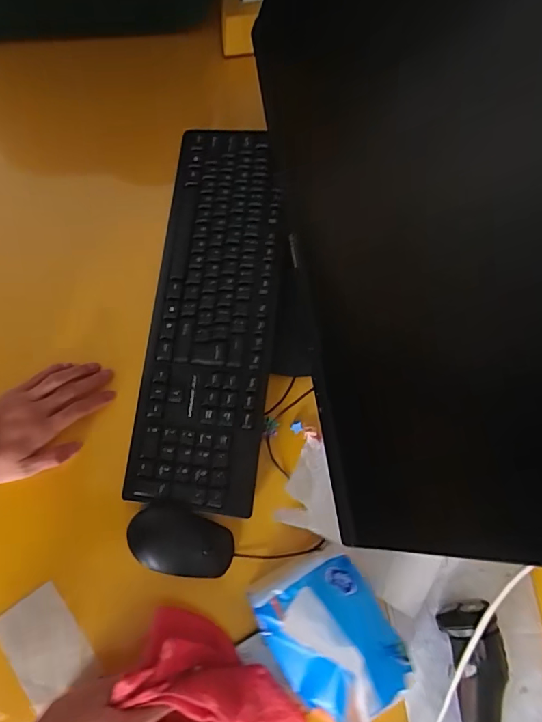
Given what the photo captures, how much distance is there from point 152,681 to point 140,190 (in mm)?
825

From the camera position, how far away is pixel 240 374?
19.06 inches

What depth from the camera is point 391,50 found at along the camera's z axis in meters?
0.769

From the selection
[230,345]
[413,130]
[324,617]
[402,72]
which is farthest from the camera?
[413,130]

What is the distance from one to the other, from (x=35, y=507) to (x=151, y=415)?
79.9 centimetres

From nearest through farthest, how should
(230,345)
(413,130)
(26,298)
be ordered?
(230,345) < (413,130) < (26,298)

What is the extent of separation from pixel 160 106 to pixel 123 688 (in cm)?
76.1

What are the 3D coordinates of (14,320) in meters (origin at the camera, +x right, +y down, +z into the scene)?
(-0.648, -0.096, 1.060)

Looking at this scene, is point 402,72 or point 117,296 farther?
point 117,296

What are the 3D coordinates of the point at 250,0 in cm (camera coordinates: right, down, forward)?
(-3.5, -40.9, 57.6)

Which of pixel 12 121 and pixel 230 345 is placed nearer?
pixel 230 345

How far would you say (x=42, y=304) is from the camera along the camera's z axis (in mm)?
1056

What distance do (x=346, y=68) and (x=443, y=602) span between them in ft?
2.437

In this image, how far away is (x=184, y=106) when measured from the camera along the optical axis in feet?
2.356

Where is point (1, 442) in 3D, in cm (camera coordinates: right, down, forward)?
(-27.3, 8.4, 41.3)

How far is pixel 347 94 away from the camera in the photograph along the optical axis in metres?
0.822

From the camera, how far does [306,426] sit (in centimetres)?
50.5

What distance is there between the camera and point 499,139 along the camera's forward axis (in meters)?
0.932

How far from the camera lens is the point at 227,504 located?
446 millimetres

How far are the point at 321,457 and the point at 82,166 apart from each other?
69.9cm

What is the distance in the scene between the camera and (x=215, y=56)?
2.084ft

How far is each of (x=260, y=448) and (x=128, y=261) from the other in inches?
27.74

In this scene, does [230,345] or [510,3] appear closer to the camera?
[230,345]
